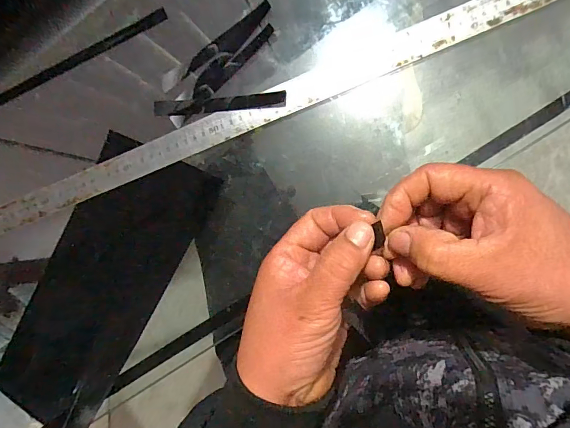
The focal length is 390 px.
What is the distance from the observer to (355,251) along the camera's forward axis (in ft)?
0.779

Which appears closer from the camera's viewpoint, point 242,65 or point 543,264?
point 543,264

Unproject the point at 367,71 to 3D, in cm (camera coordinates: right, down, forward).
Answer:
(7.4, -12.7, 35.0)

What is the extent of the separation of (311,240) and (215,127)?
6.73 inches

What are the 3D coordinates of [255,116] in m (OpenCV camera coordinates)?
(-0.028, -0.092, 0.371)

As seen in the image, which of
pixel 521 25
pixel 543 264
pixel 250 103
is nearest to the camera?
pixel 543 264

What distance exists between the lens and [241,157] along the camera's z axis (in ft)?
1.231

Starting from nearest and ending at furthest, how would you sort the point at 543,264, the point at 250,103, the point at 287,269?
the point at 543,264 < the point at 287,269 < the point at 250,103

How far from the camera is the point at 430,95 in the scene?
0.965 metres

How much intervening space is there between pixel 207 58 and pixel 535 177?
2.977ft

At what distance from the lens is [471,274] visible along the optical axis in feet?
0.686

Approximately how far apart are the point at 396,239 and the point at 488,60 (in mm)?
944

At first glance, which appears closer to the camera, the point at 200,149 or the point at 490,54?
the point at 200,149

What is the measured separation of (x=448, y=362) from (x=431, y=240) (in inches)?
4.73

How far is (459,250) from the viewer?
0.213m

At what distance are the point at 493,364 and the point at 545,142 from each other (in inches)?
35.04

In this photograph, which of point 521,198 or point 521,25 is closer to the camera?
point 521,198

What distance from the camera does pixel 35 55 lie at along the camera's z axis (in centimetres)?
41.6

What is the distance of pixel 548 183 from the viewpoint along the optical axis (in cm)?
96.6

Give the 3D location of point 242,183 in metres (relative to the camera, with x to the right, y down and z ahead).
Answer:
(-0.041, -0.030, 0.378)

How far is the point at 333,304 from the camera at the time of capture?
9.29 inches

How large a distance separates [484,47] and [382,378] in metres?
0.949

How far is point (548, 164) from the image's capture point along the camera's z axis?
3.171ft
